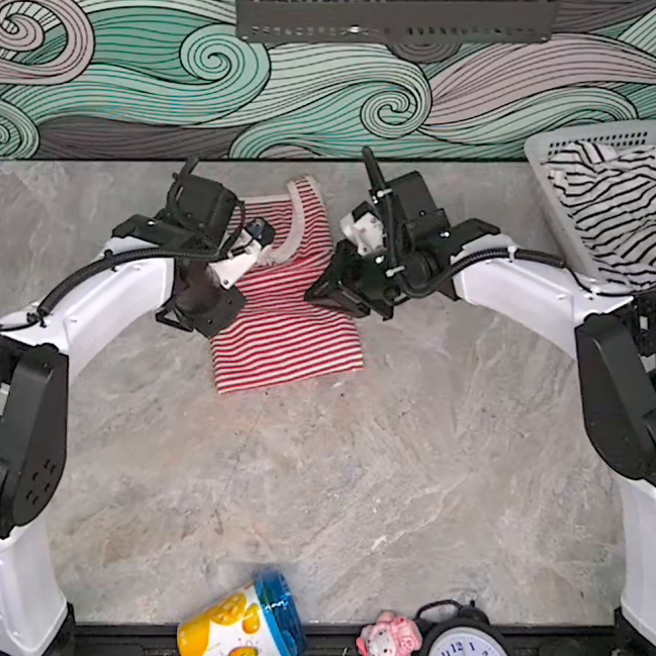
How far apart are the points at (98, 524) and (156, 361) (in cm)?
21.9
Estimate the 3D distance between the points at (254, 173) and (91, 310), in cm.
68.4
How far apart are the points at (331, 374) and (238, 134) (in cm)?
46.6
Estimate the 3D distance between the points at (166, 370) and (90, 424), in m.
0.118
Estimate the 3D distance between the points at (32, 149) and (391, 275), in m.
0.752
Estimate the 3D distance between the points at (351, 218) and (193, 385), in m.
0.304
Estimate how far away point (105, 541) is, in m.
0.846
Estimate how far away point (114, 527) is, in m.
0.856
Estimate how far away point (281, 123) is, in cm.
120.5
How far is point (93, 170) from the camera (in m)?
1.231
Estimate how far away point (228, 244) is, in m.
0.823
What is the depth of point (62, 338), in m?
0.526
